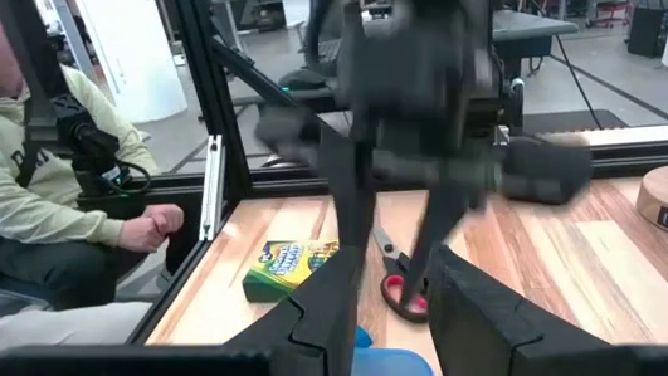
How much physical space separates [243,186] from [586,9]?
5481 mm

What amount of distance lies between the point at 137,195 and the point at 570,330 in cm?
68.2

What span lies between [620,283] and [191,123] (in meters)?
3.589

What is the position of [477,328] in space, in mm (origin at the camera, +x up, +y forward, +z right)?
(-24, 68, 24)

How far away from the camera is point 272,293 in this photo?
1.370 feet

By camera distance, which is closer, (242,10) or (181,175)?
(181,175)

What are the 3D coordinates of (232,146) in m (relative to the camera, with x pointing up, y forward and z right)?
(0.062, 0.612, -0.151)

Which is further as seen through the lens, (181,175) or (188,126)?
(188,126)

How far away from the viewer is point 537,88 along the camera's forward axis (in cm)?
366.1

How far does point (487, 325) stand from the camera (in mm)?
64

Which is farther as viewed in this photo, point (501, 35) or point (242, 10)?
point (242, 10)

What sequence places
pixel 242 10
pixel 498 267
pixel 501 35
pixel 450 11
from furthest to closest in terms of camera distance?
1. pixel 242 10
2. pixel 501 35
3. pixel 498 267
4. pixel 450 11

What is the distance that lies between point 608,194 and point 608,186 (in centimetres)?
2.5

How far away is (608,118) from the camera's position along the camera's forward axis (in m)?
2.799

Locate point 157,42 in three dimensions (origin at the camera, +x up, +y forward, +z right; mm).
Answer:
(1280, 3617, -1543)

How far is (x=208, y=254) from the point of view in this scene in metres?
0.522

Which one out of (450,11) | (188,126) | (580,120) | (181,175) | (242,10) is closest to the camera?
(450,11)

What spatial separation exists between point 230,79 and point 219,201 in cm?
17.3

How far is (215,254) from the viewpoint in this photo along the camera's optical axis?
0.520 metres

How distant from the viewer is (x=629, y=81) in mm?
3506

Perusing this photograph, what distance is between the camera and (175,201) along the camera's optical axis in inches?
25.42

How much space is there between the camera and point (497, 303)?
0.069 m

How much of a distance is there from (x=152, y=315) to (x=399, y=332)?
10.16 inches
